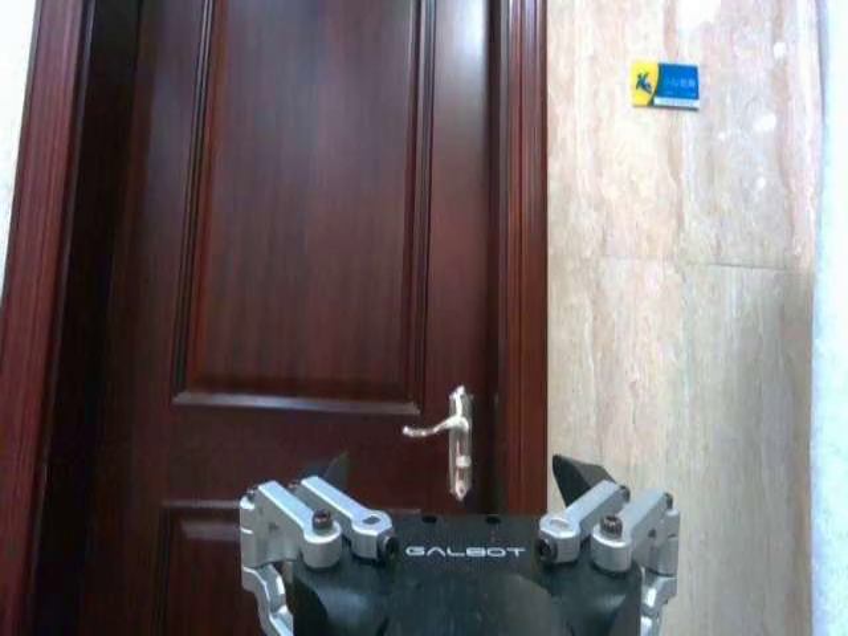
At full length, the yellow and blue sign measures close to 12.5 centimeters.
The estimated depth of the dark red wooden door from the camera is 79.4 centimeters.
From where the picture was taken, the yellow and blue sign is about 76.3 centimeters away.
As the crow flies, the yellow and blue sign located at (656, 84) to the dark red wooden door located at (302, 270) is 68.4 centimeters.
